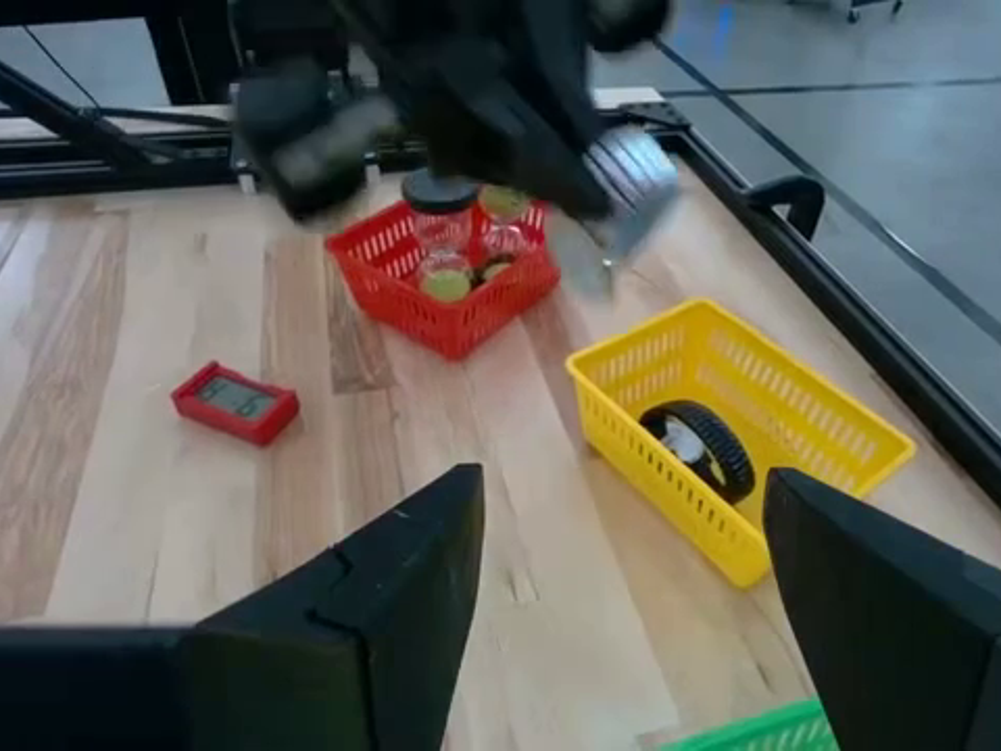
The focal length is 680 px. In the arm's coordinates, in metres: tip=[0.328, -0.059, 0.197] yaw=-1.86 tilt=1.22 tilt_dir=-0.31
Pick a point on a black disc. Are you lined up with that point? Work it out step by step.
Black disc: pixel (689, 437)
Going straight down, the gripper lands: below the image
Offset right in the image ≈ 0.068 m
Offset up in the image ≈ 0.183 m
Image right, in the arm's axes = (cos(yaw), sin(yaw)) = (cos(-1.86), sin(-1.86)) = (-0.285, -0.958)
Image up, in the arm's axes = (-sin(yaw), cos(yaw)) = (0.958, -0.285)
Move = offset right * image right + offset up * image up = 0.068 * (-0.285, -0.958) + 0.183 * (0.958, -0.285) = (0.156, -0.117) m
Target = tip + move = (0.328, -0.059) + (0.156, -0.117) = (0.484, -0.176) m
Distance to move = sqrt(0.156^2 + (-0.117)^2) = 0.195 m
Lined up (within 0.02 m)? 0.195 >= 0.02, so no
